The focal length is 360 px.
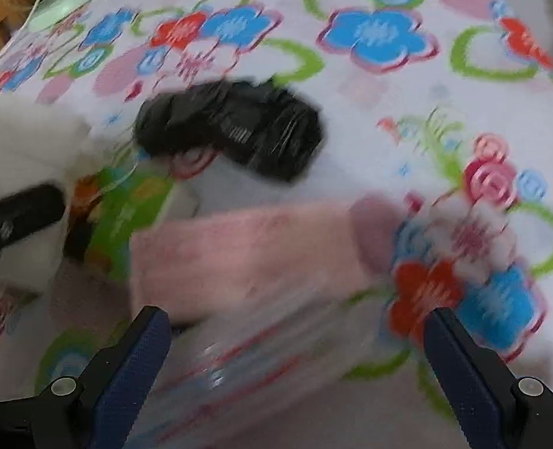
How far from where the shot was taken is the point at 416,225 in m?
0.15

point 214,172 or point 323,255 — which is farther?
point 214,172

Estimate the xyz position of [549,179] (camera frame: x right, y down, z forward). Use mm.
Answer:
(134, -21, 140)

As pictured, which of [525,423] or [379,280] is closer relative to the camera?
[525,423]

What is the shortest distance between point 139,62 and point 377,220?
0.23 meters

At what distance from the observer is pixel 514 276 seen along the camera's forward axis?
12.5 centimetres

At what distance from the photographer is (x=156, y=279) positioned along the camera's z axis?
138 millimetres

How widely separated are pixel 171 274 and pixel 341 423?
0.282ft

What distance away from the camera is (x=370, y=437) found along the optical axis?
11.1 centimetres

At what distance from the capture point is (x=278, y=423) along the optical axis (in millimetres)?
121

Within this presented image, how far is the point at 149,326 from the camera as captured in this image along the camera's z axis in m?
0.10

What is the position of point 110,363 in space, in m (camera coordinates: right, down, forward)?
(-0.042, 0.035, 0.080)

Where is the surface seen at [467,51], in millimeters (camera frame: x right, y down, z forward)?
(124, -113, 193)

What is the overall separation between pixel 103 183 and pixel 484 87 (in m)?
0.21

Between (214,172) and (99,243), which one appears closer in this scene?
(99,243)

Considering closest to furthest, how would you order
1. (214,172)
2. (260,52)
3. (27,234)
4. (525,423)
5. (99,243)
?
(525,423), (27,234), (99,243), (214,172), (260,52)

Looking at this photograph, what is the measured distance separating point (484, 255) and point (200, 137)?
144mm

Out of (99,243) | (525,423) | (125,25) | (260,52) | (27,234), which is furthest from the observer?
(125,25)

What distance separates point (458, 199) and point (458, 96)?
0.07 metres

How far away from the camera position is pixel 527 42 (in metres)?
0.19

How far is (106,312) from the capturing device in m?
0.16

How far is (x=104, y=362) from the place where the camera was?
80mm

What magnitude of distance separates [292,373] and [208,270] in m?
0.05
